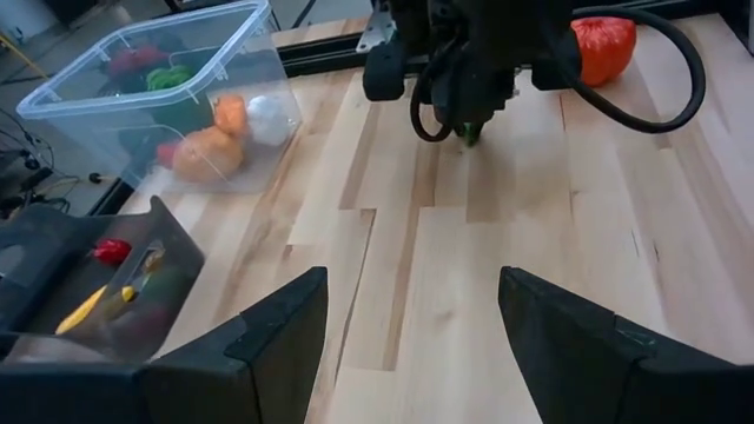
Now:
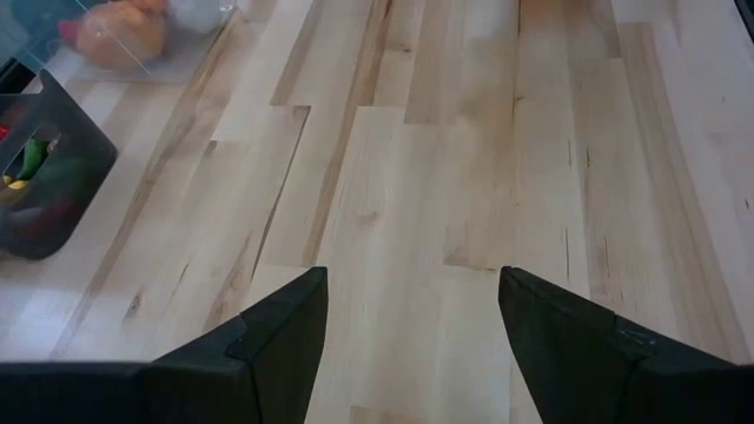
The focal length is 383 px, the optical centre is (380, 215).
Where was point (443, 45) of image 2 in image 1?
[494, 145]
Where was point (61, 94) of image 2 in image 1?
[165, 213]
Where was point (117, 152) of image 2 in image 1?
[204, 258]
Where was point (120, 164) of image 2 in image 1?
[207, 269]
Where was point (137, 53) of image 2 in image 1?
[222, 170]
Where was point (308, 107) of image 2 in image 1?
[373, 210]
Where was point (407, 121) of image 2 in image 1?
[469, 220]
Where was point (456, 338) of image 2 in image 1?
out of view
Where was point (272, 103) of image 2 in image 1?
[341, 207]
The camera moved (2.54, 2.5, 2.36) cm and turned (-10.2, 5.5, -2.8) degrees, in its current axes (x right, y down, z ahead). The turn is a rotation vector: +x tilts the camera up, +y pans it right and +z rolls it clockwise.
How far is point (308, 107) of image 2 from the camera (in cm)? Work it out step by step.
Same point in image 1: (373, 210)
Lens distortion: small
Corrected for the turn = (373, 210) rotated by (10.2, -5.5, 2.8) degrees = (337, 139)
Parallax in y = 139 - 107 = 32 px
Pixels from centre = 139 - 215 = -76 px
Depth = (focal length · move down - pixels from centre · move ahead) / parallax = (383 · 2.5 - (-76) · 2.36) / 32 = (957.5 - (-179.36)) / 32 = 1136.86 / 32 = 35.5 cm
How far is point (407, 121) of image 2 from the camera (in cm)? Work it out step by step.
Same point in image 1: (469, 220)
Lens distortion: small
Corrected for the turn = (469, 220) rotated by (10.2, -5.5, 2.8) degrees = (433, 155)
Parallax in y = 155 - 121 = 34 px
Pixels from centre = 155 - 215 = -60 px
Depth = (focal length · move down - pixels from centre · move ahead) / parallax = (383 · 2.5 - (-60) · 2.36) / 34 = (957.5 - (-141.6)) / 34 = 1099.1 / 34 = 32.3 cm
